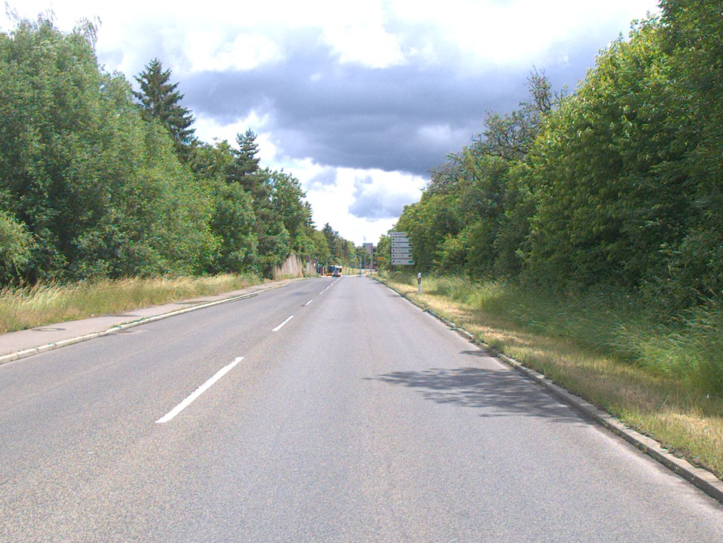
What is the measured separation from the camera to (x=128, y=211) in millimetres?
37990

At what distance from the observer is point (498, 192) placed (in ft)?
148

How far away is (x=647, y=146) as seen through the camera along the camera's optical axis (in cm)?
1964

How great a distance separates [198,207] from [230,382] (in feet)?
111

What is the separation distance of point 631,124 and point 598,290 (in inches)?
220

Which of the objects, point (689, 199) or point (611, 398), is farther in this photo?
point (689, 199)

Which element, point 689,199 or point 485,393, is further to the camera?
point 689,199

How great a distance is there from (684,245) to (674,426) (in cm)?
967

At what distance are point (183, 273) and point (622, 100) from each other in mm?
28950

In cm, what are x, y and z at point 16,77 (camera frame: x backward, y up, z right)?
(-3621, 759, -1421)

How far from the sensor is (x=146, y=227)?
39.4m

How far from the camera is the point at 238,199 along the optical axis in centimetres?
6500

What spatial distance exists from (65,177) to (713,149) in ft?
88.2

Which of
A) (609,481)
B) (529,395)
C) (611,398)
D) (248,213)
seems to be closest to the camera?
(609,481)

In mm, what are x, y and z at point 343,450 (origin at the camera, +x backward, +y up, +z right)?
(-7320, -1422, -149)

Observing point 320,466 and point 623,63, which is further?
point 623,63

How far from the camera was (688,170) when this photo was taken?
16.4 meters

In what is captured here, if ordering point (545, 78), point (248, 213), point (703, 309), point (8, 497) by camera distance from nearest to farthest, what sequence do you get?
point (8, 497), point (703, 309), point (545, 78), point (248, 213)

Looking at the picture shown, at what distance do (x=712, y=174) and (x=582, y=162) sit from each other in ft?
20.5

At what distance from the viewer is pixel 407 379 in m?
11.8

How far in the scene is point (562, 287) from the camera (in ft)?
86.0

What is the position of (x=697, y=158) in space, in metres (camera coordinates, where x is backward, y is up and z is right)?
(-16.64, 2.06, 6.43)

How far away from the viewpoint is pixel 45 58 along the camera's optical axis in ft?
125
